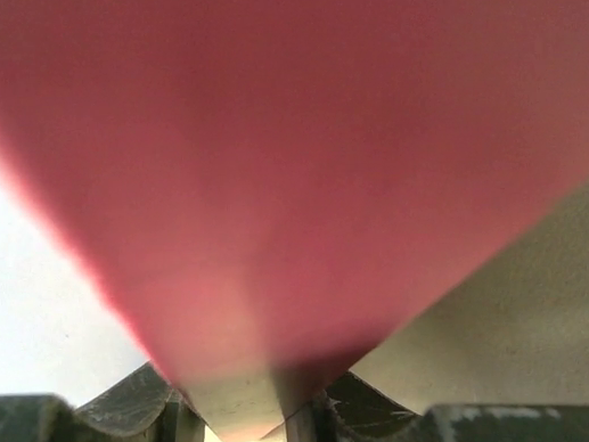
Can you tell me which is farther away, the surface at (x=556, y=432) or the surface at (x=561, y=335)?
surface at (x=561, y=335)
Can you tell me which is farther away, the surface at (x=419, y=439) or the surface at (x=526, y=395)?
surface at (x=526, y=395)
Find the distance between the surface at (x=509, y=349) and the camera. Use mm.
152
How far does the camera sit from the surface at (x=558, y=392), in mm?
139
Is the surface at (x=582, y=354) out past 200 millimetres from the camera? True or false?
False
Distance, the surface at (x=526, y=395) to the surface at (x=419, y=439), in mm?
134
